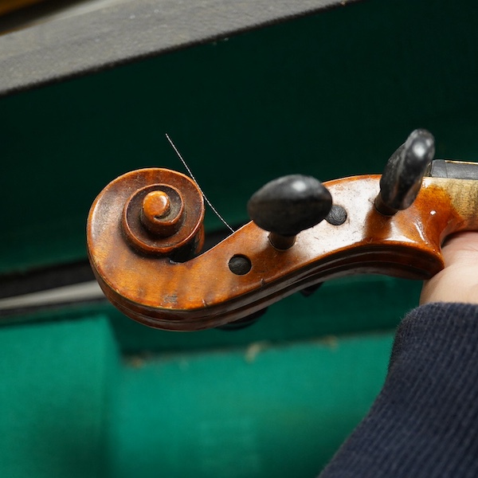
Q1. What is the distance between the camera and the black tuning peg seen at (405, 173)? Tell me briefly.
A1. Approximately 24.5 cm.

